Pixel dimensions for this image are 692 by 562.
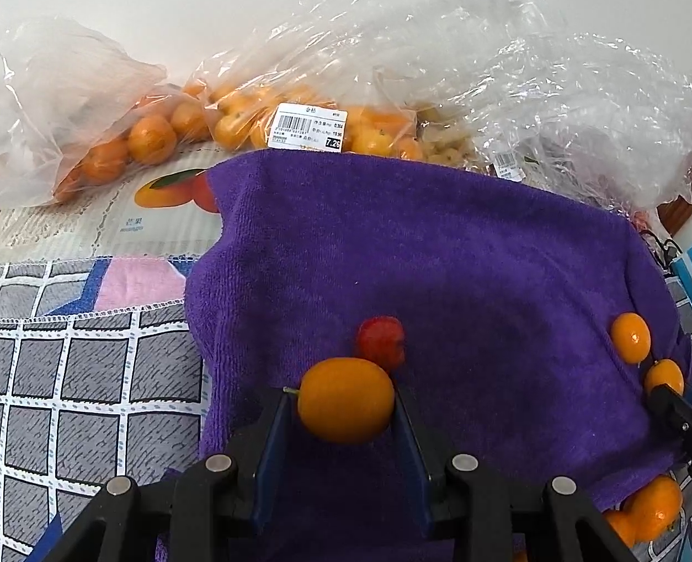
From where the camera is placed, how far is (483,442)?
135 millimetres

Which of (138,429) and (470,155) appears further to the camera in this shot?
(470,155)

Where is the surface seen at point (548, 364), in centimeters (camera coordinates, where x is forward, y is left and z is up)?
(16.7, -11.7, -4.5)

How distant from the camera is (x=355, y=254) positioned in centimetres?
18.6

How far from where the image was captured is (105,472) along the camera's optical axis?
0.327 feet

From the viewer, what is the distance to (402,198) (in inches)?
7.98

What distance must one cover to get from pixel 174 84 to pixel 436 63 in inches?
9.03

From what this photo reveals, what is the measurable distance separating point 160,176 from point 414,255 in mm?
188

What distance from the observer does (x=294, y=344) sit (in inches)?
5.64

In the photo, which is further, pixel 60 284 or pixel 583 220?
pixel 583 220

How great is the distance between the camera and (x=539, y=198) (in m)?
0.219

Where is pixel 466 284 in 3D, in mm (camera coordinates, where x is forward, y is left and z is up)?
(190, -70, -1)

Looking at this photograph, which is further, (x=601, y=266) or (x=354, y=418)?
(x=601, y=266)

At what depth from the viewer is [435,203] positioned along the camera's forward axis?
0.209m

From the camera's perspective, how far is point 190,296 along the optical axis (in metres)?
0.130

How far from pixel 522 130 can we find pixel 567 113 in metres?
0.044

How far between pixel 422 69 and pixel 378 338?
21.5 cm

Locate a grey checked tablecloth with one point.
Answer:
(42,371)
